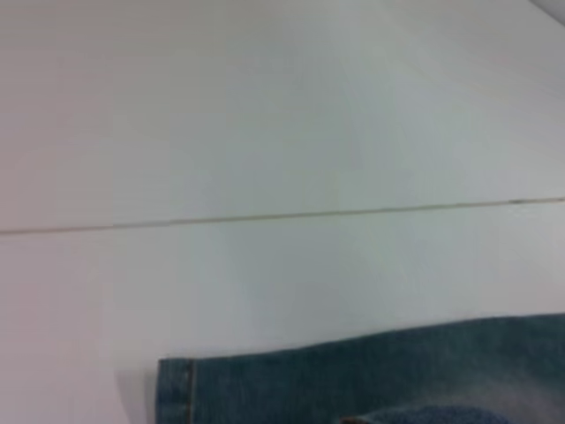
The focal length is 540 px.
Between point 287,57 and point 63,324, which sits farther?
point 287,57

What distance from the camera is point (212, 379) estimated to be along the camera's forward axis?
281mm

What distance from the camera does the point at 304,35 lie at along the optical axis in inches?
25.56

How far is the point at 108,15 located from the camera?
560 mm

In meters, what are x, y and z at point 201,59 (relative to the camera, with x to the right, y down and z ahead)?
(-0.075, -0.156, 0.542)

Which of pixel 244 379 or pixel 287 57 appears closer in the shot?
pixel 244 379

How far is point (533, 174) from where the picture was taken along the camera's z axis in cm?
53.9

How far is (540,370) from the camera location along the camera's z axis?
13.27 inches

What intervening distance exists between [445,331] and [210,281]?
151mm

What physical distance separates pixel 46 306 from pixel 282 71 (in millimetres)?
365

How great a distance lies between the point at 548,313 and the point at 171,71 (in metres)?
0.379

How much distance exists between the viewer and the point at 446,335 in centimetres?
33.9

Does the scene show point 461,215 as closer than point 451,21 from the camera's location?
Yes

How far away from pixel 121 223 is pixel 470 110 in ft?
1.409

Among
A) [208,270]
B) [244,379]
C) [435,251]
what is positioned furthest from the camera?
[435,251]

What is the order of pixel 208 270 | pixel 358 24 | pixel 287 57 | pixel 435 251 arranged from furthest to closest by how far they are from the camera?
pixel 358 24
pixel 287 57
pixel 435 251
pixel 208 270

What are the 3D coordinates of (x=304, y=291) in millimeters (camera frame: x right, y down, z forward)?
(18, 50, 348)

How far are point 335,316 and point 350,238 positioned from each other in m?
0.078

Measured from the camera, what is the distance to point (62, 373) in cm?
26.8

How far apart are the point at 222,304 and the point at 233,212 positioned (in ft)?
0.275

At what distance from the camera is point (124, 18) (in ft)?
1.851

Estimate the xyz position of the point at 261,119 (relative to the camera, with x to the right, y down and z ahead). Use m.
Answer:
(-0.013, -0.087, 0.487)

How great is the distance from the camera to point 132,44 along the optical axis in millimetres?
528
